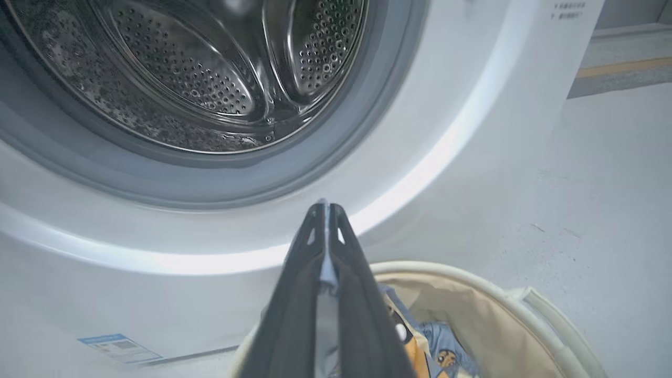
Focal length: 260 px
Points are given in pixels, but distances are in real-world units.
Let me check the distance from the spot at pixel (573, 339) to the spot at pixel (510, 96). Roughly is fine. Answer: roughly 285 mm
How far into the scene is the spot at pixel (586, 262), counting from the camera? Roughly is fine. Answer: It's 488 mm away.
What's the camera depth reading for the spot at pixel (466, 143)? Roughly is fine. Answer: I'd estimate 225 mm.
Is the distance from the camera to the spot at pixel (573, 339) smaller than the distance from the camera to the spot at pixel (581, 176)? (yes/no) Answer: Yes.
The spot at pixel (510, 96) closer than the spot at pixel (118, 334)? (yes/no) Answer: Yes.
